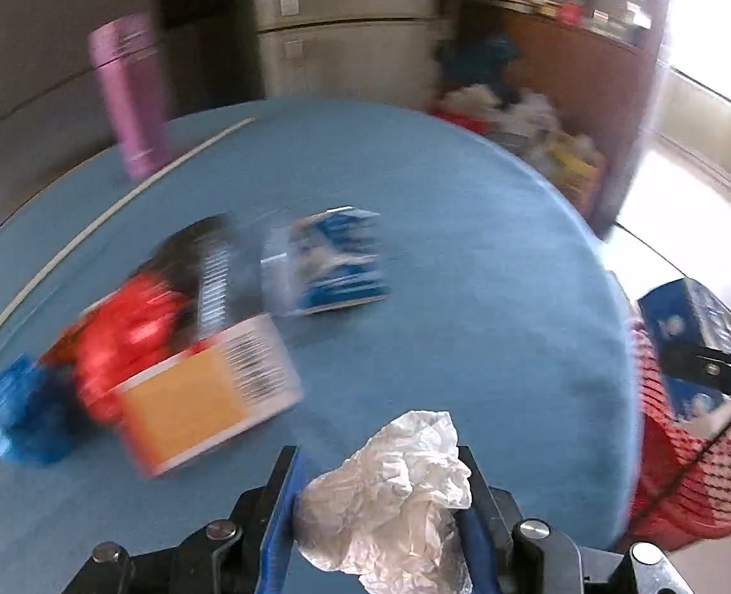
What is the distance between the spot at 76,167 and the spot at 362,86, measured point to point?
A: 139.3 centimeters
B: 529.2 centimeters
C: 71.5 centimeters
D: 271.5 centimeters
C
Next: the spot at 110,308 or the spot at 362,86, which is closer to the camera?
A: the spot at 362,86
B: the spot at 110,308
B
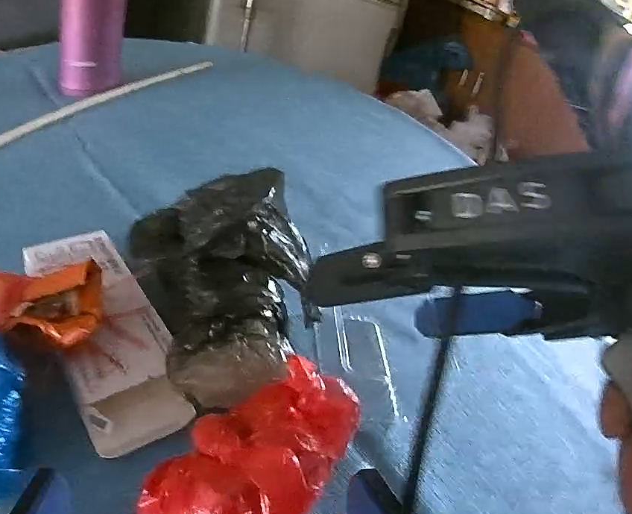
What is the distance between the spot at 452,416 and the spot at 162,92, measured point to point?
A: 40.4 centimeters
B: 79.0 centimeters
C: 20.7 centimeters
A
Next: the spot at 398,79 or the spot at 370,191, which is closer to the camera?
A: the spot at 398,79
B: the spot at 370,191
B
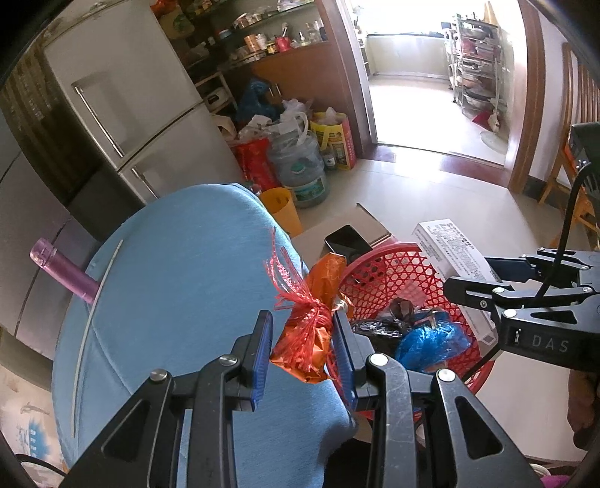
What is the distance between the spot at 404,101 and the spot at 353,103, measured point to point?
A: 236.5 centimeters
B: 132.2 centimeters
B
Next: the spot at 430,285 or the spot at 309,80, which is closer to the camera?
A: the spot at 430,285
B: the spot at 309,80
A
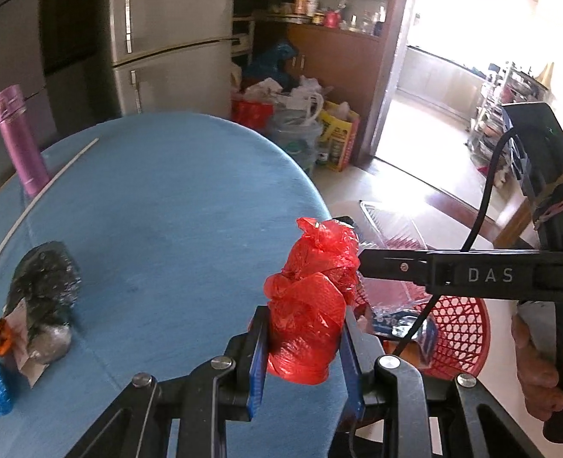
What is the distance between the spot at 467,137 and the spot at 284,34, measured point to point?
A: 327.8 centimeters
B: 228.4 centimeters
B
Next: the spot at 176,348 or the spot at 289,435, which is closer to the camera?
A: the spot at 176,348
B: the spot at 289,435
B
